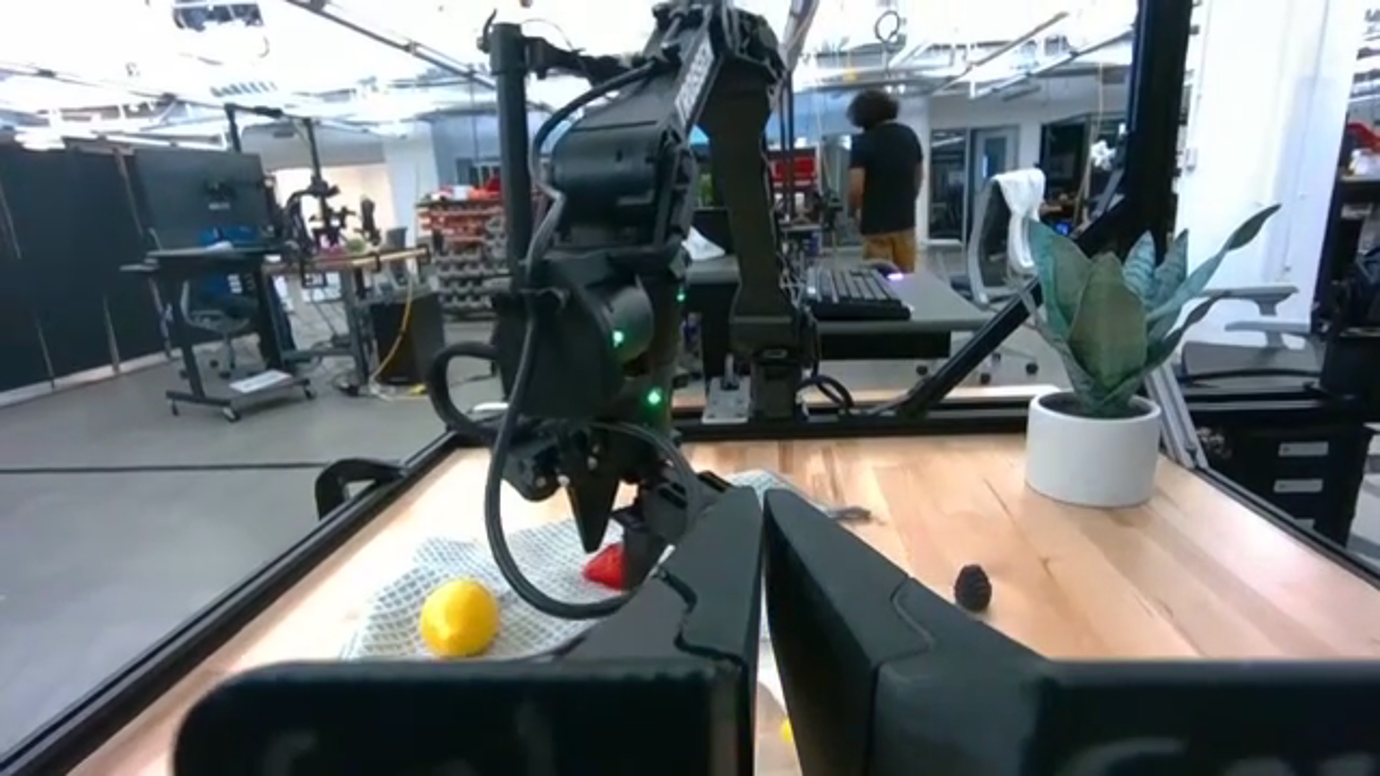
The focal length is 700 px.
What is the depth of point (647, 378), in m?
0.39
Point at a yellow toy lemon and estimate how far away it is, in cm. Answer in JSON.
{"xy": [462, 604], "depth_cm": 40.5}
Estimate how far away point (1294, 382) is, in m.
0.91
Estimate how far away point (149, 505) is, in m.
2.64
